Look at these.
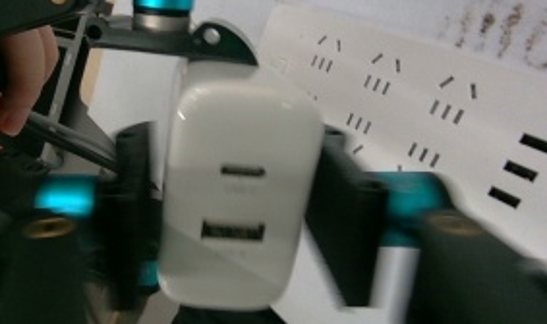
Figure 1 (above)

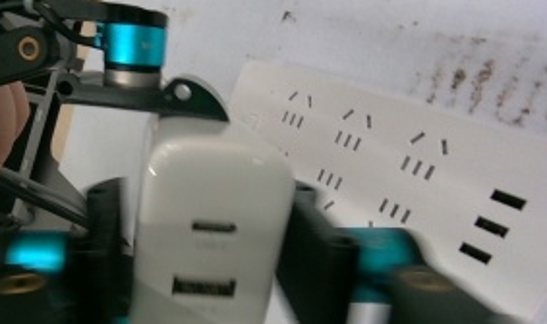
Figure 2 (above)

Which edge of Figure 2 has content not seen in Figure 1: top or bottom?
top

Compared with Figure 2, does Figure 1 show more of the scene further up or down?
down

